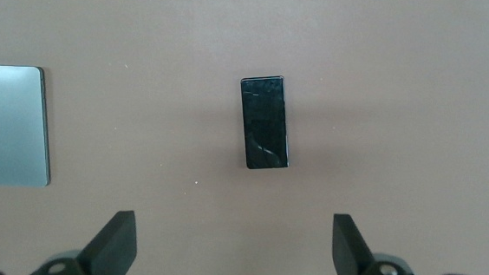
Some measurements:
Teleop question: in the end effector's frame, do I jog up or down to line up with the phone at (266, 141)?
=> Down
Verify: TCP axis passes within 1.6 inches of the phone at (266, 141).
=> Nope
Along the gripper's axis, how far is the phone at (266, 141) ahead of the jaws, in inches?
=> 15.8 inches
